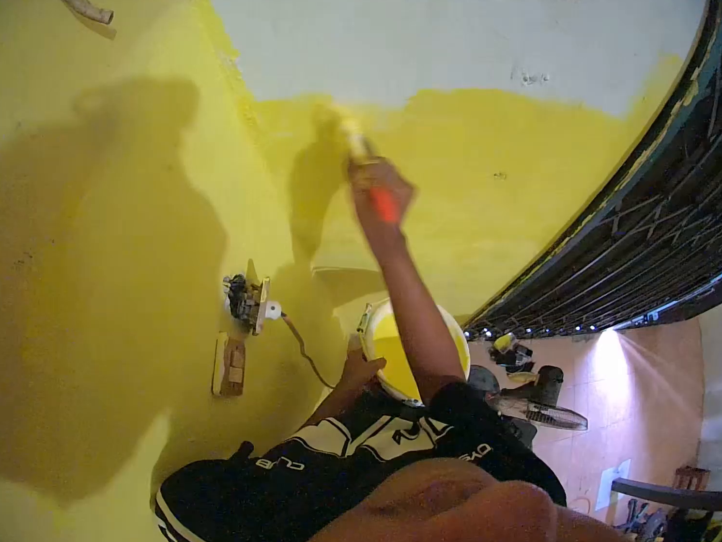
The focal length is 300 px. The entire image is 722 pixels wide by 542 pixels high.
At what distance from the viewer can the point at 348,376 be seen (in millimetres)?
559

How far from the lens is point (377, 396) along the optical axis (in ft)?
1.828

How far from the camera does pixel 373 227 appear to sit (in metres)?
0.370

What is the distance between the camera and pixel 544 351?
1723 millimetres

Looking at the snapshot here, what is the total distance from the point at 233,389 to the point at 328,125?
0.374 metres

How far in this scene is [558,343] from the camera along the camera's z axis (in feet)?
5.713

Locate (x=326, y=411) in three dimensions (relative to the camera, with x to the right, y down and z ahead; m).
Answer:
(-0.060, 0.252, 0.492)

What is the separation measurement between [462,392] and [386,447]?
137 mm

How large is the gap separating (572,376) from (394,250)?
2136mm

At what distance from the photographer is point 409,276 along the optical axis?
392 millimetres

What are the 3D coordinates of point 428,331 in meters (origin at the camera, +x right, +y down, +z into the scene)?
(0.093, 0.082, 0.395)

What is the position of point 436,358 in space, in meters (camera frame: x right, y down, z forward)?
(0.106, 0.122, 0.394)

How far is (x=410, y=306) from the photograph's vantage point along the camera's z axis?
1.298 feet

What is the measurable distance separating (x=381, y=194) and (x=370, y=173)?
0.029 metres

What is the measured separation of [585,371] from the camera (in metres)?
1.655

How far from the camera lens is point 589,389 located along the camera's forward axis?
1593 millimetres
